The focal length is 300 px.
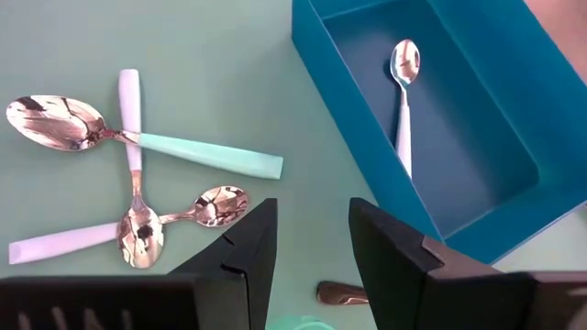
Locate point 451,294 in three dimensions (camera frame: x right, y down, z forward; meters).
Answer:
(0.029, 0.023, 0.053)

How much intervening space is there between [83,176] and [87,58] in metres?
0.10

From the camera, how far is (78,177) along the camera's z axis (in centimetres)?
22.0

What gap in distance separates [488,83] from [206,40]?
0.28 m

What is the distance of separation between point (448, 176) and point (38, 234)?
32.4cm

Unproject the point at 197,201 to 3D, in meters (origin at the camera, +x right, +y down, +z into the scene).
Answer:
(-0.071, 0.027, 0.223)

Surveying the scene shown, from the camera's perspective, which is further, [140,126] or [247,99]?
[247,99]

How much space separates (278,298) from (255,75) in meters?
0.18

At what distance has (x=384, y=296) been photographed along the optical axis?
0.259 feet

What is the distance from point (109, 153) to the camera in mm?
228

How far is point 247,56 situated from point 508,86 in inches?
9.87

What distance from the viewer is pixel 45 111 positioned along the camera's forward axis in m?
0.20

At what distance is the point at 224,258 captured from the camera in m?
0.06

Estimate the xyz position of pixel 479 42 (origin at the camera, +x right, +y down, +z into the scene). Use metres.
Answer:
(0.186, -0.121, 0.295)

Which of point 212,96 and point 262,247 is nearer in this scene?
point 262,247

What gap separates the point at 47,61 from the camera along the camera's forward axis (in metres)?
0.24

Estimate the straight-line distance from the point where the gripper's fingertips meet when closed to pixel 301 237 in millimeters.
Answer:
129

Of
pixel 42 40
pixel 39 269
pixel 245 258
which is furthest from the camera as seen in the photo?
pixel 42 40

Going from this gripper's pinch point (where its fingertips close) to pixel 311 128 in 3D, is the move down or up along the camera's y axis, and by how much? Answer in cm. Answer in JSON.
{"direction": "up", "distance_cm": 5.0}

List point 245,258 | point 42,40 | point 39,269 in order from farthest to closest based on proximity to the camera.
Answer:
point 42,40 > point 39,269 > point 245,258

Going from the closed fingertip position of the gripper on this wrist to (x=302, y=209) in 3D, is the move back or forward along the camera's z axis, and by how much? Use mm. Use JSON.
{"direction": "forward", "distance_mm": 130}

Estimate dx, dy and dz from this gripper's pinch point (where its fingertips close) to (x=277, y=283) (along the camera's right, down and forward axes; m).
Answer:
(-0.022, 0.069, 0.111)

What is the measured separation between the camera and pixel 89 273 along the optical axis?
0.20m

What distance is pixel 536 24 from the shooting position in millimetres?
252

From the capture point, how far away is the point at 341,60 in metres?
0.21

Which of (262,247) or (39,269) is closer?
(262,247)

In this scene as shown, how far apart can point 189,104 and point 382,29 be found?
20.6cm
